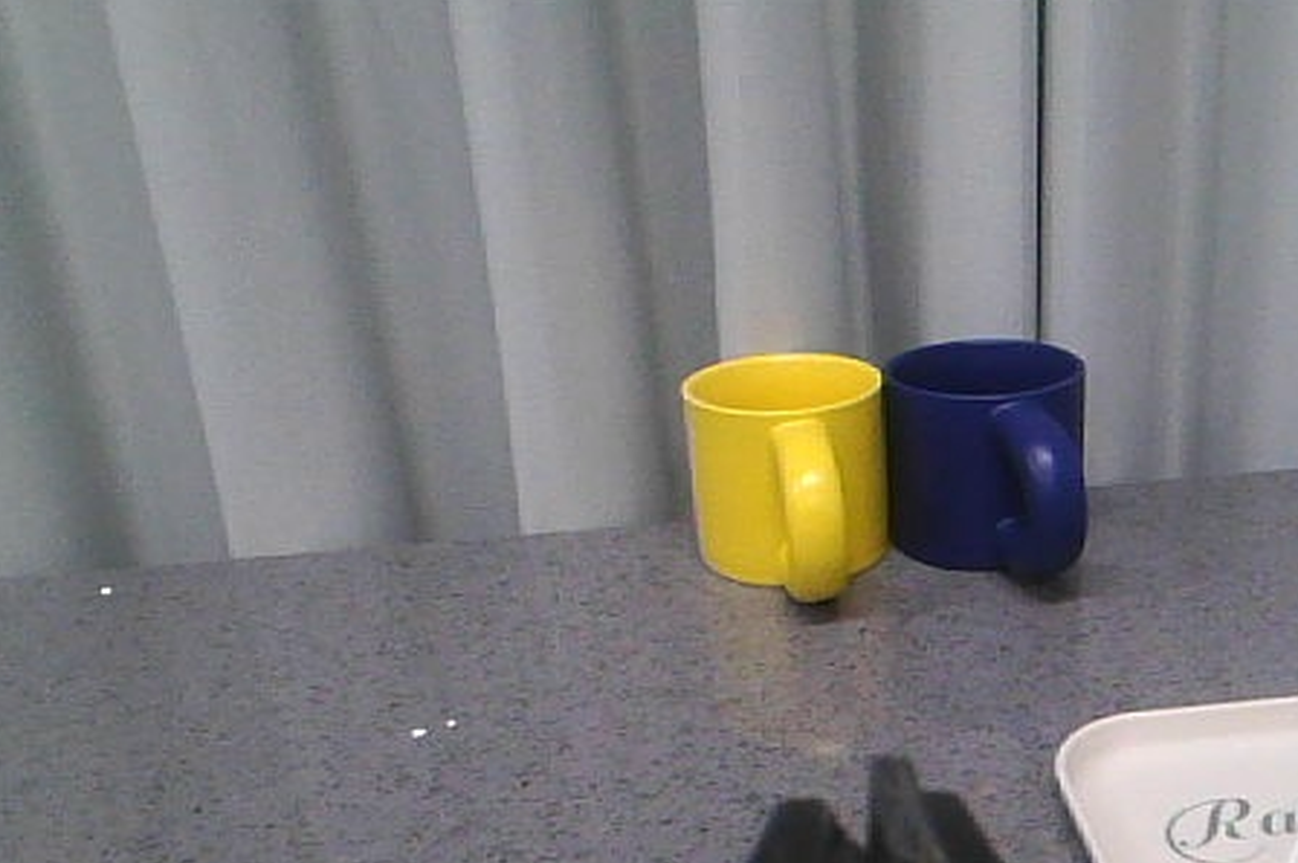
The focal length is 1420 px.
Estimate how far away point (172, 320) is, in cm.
65.9
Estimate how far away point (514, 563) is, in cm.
65.8
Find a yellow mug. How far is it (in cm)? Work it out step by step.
Position in the image: (783, 427)
Opposite edges: (694, 482), (882, 473)
Span in pixels = √((882 − 694)² + (482 − 473)²) = 188 px
Physical span ≈ 8.2 cm
Depth = focal length × physical span ÷ span in pixels = 1420 × 8.2 ÷ 188 = 61.9 cm
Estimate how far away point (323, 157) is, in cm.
63.0
